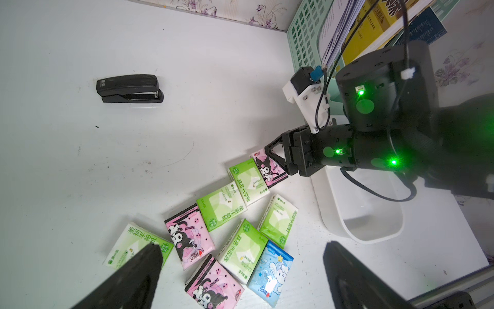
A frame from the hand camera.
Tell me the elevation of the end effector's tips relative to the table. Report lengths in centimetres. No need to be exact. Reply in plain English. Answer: The fingertips are 23 centimetres off the table.
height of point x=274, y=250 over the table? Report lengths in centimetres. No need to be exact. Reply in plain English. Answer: Point x=274, y=250 is 3 centimetres above the table.
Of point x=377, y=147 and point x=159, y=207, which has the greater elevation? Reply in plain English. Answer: Of point x=377, y=147 and point x=159, y=207, point x=377, y=147 is higher.
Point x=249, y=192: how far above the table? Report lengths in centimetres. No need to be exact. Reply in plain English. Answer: Relative to the table, the height of point x=249, y=192 is 3 centimetres.
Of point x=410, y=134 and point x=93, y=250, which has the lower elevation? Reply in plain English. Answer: Of point x=410, y=134 and point x=93, y=250, point x=93, y=250 is lower.
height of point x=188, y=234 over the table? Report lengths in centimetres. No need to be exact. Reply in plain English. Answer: Measured up from the table, point x=188, y=234 is at 3 centimetres.
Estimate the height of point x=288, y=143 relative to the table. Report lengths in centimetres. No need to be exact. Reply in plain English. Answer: Point x=288, y=143 is 12 centimetres above the table.
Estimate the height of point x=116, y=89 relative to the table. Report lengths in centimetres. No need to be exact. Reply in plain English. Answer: Point x=116, y=89 is 3 centimetres above the table.
